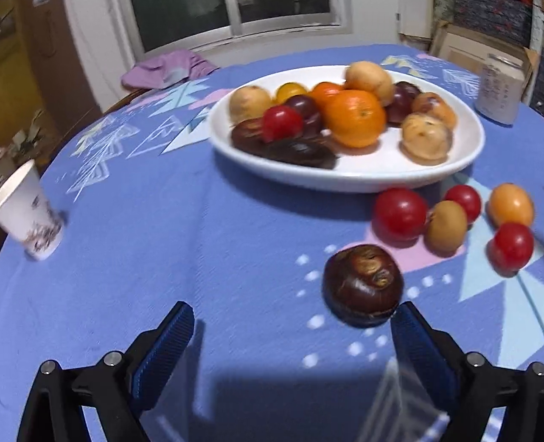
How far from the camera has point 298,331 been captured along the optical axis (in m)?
0.120

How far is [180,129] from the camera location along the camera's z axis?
0.304 m

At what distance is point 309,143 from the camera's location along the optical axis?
0.153 meters

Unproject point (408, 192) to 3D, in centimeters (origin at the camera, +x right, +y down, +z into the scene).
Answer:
(7.6, -1.7, 13.2)

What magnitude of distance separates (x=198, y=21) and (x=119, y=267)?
141.5 cm

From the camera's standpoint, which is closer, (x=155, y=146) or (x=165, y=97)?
(x=155, y=146)

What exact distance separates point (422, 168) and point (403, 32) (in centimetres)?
145.7

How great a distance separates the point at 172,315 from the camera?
98mm

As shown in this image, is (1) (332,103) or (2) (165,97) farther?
(2) (165,97)

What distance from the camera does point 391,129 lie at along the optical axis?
0.216 meters

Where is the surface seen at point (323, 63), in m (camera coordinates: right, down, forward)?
(0.087, -0.287, 0.407)

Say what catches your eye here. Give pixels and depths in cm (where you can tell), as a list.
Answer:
- orange-yellow fruit (511, 205): 11.6 cm
- dark brown fruit (363, 285): 10.5 cm
- tan fruit (446, 226): 12.0 cm
- drink can (501, 90)
- paper cup (28, 218)
- orange (354, 118): 17.1 cm

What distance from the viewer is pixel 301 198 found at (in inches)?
7.13

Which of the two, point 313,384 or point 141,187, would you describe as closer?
point 313,384

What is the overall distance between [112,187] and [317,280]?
9.41 inches

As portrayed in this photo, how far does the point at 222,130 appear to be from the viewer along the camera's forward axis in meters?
0.221

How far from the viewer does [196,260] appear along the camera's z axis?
160 mm

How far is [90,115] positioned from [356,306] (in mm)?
1398
